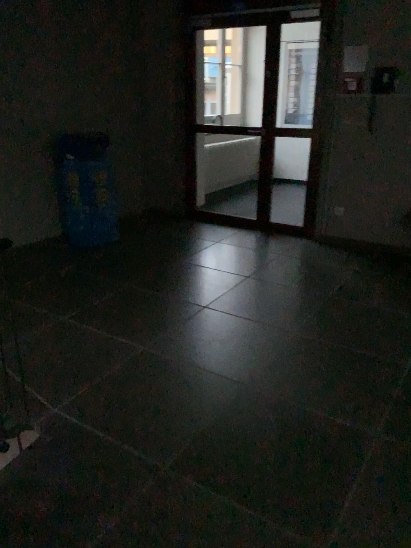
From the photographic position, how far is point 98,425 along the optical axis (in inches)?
83.9

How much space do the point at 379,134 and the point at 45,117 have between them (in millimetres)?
3071

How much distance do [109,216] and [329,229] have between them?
7.33ft

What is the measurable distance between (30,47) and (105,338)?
2792mm

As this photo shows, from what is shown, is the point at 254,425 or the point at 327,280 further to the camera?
the point at 327,280

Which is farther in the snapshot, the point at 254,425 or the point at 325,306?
the point at 325,306

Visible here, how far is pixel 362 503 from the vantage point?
1.72m

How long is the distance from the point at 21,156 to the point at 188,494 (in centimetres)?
343

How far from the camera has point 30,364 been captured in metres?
2.64

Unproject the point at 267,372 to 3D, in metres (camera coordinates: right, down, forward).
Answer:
(0.35, 0.58, 2.52)

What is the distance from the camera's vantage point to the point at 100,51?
15.4ft

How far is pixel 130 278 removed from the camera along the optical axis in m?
3.79

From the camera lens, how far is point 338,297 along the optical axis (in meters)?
3.43

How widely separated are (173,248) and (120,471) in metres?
2.81

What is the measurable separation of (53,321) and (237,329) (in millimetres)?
1230

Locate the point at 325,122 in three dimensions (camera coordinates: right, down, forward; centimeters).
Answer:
(117, -141, 443)

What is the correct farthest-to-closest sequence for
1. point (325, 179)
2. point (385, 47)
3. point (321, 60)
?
point (325, 179)
point (321, 60)
point (385, 47)

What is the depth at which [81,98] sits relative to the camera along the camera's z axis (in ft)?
15.0

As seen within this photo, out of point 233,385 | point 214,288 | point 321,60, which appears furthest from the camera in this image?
point 321,60

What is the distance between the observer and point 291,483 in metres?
1.80

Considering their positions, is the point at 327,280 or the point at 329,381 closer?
the point at 329,381

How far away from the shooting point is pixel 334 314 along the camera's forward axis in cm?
317

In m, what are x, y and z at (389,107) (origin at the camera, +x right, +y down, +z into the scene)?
(1.63, -1.42, 4.02)
